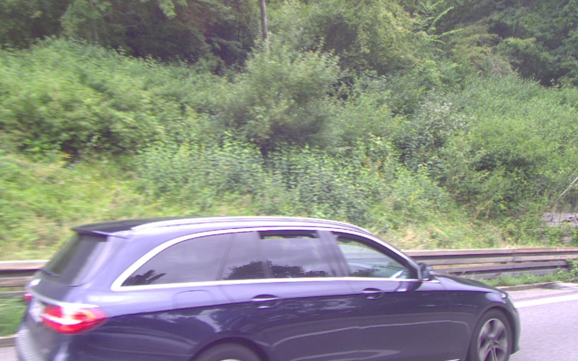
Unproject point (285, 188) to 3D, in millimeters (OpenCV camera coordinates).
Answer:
(-109, 209, 11927)

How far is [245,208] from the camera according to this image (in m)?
10.7

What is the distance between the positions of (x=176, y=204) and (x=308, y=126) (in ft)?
19.4

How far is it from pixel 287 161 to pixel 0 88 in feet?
23.2

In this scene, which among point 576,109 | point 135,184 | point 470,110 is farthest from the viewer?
point 576,109

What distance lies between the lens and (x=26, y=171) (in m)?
8.62

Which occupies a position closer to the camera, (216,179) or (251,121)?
(216,179)

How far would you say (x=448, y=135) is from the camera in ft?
49.4

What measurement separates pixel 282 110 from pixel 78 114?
5.06 meters

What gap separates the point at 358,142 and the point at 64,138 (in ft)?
26.3

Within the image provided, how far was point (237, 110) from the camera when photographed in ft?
45.6

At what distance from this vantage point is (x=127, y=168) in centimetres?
1039

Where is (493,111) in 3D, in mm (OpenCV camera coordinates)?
(7015, -2245, 17537)

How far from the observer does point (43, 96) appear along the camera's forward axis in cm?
999

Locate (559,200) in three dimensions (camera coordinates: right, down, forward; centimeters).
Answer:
(801, 62, 1508)

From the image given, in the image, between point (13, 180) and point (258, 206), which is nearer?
point (13, 180)

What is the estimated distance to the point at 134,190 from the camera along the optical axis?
31.4 feet

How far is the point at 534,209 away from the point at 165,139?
11.0m

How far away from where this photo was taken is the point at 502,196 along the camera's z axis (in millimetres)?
15717

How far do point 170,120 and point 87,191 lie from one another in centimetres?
372

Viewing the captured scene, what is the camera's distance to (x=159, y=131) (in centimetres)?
1158

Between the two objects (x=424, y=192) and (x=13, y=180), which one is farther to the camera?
(x=424, y=192)

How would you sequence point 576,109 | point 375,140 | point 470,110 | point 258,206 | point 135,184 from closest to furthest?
point 135,184 < point 258,206 < point 375,140 < point 470,110 < point 576,109
